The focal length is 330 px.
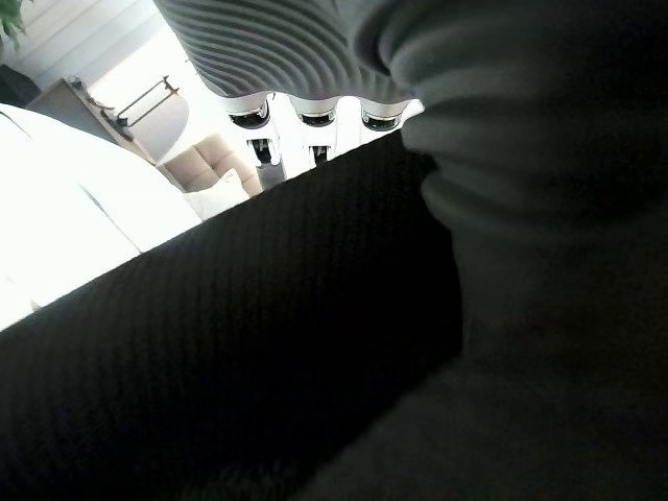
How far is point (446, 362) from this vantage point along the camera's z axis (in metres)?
0.071

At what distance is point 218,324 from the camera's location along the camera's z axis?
0.070m

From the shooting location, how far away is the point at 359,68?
0.080m

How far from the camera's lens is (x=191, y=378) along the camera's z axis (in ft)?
0.239

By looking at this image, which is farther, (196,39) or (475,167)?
(196,39)

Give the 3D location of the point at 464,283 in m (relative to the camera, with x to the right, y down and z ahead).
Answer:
(0.025, 0.003, 0.067)

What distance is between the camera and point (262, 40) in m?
0.075

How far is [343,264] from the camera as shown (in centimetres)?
7.0

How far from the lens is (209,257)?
77 millimetres

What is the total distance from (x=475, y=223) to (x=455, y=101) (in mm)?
21

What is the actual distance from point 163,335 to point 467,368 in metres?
0.082

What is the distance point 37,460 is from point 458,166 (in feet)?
0.356

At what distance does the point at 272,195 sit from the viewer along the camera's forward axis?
0.252 ft

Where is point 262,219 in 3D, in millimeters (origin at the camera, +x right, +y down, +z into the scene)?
(-18, -11, 74)

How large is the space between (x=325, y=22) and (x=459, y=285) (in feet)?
0.203

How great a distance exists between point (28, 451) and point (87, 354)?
2.3cm

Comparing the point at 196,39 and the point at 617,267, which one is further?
the point at 196,39

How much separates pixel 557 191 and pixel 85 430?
10.5cm

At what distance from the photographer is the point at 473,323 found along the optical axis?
0.067 metres

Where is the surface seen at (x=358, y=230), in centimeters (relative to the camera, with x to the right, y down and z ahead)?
(0.4, -0.8, 7.0)
